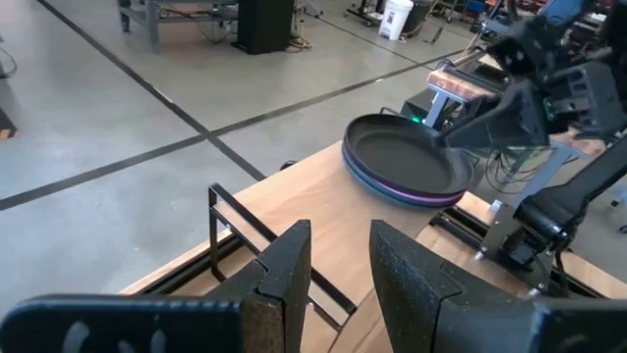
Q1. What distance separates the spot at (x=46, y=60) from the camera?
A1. That's 2566 mm.

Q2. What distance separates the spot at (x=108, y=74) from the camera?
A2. That's 2621 mm.

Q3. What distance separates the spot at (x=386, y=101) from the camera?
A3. That's 3430 mm.

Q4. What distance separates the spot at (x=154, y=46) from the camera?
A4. That's 3158 mm.

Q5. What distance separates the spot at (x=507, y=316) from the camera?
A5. That's 43 mm.

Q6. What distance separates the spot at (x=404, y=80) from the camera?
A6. That's 4074 mm.

